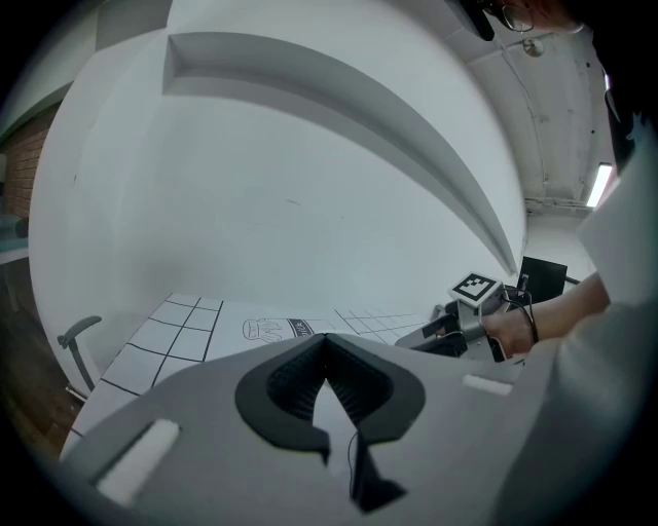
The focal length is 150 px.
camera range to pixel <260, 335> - 24 centimeters
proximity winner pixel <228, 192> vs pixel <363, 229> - Pixel <228, 192>
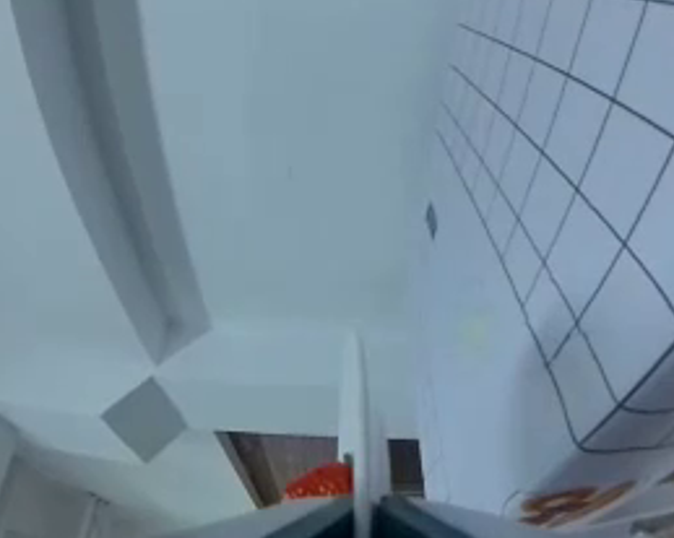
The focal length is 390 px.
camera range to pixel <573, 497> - 27 centimeters
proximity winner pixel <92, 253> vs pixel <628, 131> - Pixel <628, 131>
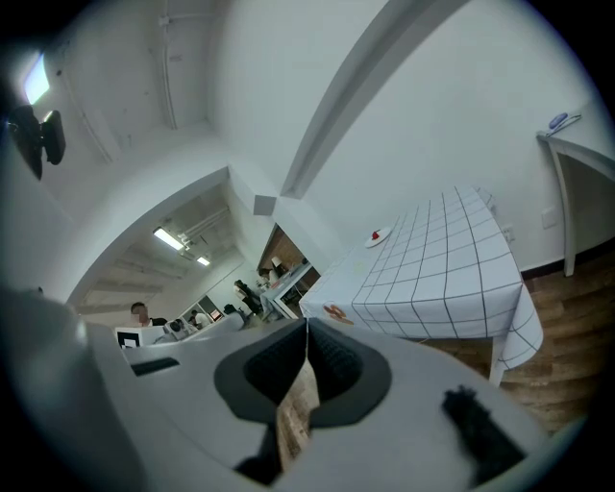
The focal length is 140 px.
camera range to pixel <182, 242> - 264 centimeters
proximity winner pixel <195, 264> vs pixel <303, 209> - Pixel <303, 209>
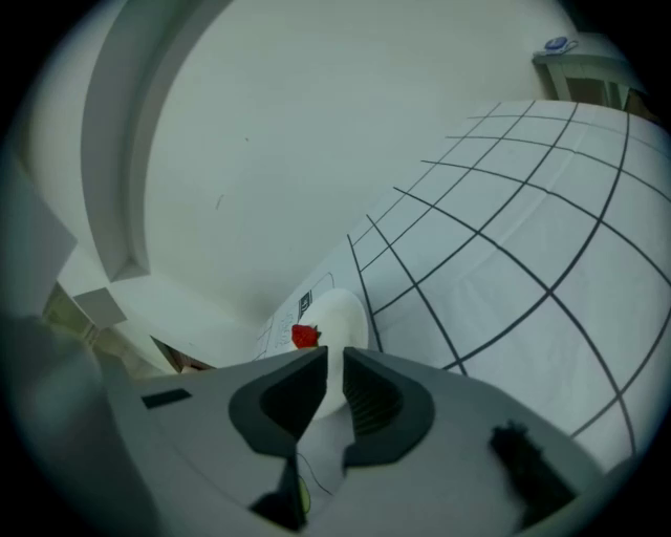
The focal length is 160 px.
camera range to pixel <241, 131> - 24 centimeters
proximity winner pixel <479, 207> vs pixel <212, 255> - Pixel <479, 207>
